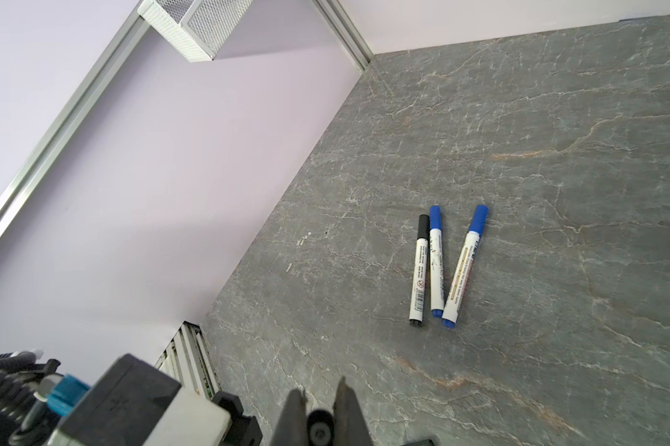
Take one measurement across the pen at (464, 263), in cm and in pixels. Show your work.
True size ~ 13.9 cm
Edge pixels: (446, 326), (482, 204)
Apparent size = sqrt((482 - 446)**2 + (326 - 204)**2) = 127 px
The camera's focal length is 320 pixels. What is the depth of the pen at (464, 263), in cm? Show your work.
Depth = focal length * true size / apparent size = 320 * 13.9 / 127 = 35.0 cm
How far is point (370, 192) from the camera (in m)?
0.53
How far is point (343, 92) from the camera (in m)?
0.76
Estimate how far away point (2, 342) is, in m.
0.57
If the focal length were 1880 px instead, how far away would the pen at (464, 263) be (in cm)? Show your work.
Depth = focal length * true size / apparent size = 1880 * 13.9 / 127 = 205.8 cm
